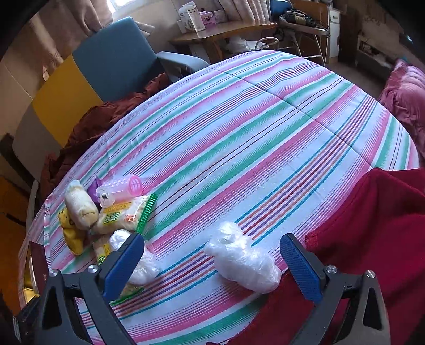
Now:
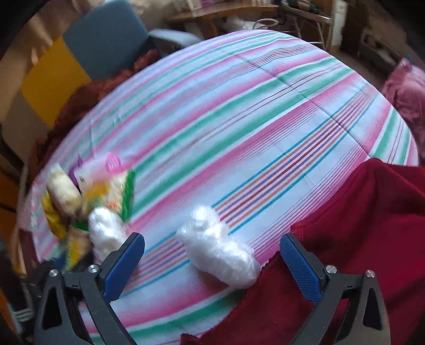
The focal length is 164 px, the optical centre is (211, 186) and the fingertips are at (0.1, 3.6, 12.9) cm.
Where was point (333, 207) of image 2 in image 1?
[341, 216]
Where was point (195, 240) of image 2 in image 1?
[224, 251]
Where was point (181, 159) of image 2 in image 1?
[201, 181]
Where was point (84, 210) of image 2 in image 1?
[100, 223]
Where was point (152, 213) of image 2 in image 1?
[177, 231]
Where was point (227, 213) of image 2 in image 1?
[248, 227]
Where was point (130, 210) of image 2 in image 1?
[153, 230]
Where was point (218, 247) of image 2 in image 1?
[245, 256]
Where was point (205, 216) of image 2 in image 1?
[231, 230]
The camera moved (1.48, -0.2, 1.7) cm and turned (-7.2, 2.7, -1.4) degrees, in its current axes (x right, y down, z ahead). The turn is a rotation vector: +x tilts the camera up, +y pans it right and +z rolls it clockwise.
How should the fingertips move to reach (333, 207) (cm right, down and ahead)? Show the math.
Match in image 1: (341, 216)
Lens distortion: too large to triangulate
Depth by eye ≈ 11.4 cm
Right of the camera ≈ 10.7 cm
Down from the camera ≈ 1.8 cm
Offset = (right, down, depth) - fingertips = (10.7, 1.8, 11.4) - (0.1, 3.6, 12.9) = (10.6, -1.8, -1.5) cm
Between the fingers? no
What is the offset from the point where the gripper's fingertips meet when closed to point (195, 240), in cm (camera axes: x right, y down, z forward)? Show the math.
Match in image 1: (224, 251)
Lens distortion: small
With the camera's turn undone = (224, 251) rotated by (7.2, -2.7, 1.4) degrees = (215, 228)
Parallax in x = 215 - 195 = 20 px
Pixels from centre = 215 - 211 = 4 px
Depth = (focal length × move right - pixels from centre × move ahead) / parallax = (164 × 1.48 - 4 × 1.7) / 20 = (242.72 - 6.8) / 20 = 235.92 / 20 = 11.8 cm
Right of the camera = (x - centre x) × depth / focal length = (195 - 211) × 11.8 / 164 = -1.2 cm
Down from the camera = (y - centre y) × depth / focal length = (240 - 186) × 11.8 / 164 = 3.9 cm
Offset = (right, down, depth) - fingertips = (-1.2, 3.9, 11.8) - (0.1, 3.6, 12.9) = (-1.3, 0.3, -1.1) cm
Between the fingers? yes
